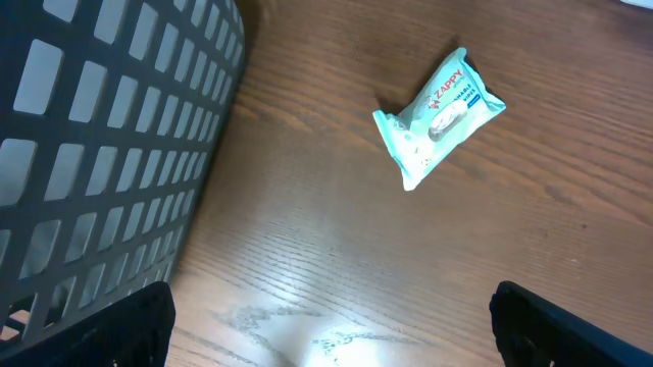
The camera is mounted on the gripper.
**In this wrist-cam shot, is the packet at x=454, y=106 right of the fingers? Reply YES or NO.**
YES.

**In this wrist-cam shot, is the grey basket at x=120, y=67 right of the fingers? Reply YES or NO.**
NO.

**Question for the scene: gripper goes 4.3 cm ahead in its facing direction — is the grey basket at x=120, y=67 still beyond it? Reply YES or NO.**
YES.

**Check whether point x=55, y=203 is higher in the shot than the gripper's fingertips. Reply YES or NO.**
YES.

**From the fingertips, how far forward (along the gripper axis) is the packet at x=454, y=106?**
Around 227 mm forward.

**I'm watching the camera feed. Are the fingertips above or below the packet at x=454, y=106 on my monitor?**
The fingertips appear below the packet at x=454, y=106 in the 2D image.

